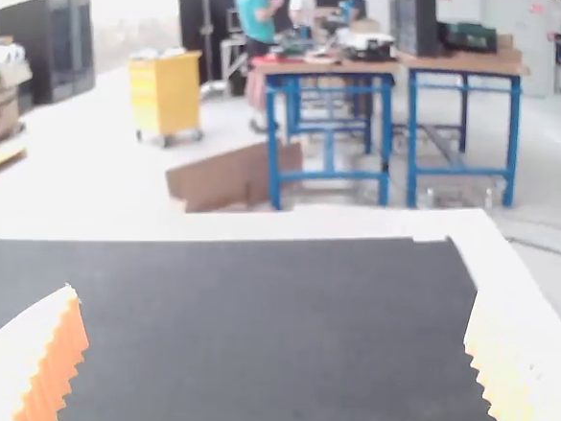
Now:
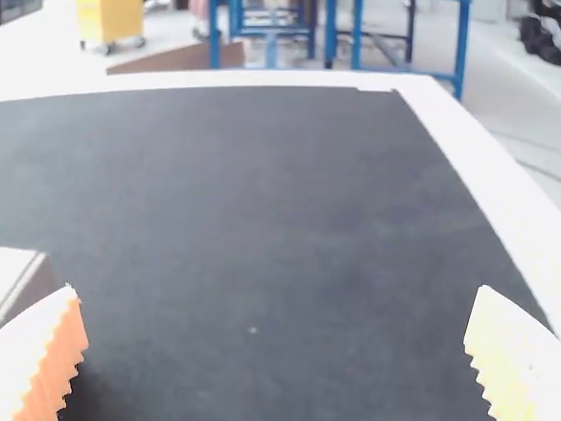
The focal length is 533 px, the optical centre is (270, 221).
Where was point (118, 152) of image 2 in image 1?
[190, 319]
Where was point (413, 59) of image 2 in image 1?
[467, 150]
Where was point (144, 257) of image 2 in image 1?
out of view
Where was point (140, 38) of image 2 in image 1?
[198, 131]
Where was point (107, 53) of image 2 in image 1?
[165, 145]
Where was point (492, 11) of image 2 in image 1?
[540, 87]
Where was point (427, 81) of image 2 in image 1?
[479, 217]
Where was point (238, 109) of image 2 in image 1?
[301, 268]
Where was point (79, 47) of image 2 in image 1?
[135, 137]
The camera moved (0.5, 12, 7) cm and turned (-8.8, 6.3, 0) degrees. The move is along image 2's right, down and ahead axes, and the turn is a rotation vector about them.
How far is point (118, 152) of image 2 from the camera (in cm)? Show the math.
Match in image 1: (190, 319)
Lens distortion: too large to triangulate
Depth by eye ≈ 68.4 cm
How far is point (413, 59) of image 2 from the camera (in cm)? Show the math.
Match in image 1: (467, 150)
Lens distortion: too large to triangulate
Depth by eye ≈ 424.9 cm
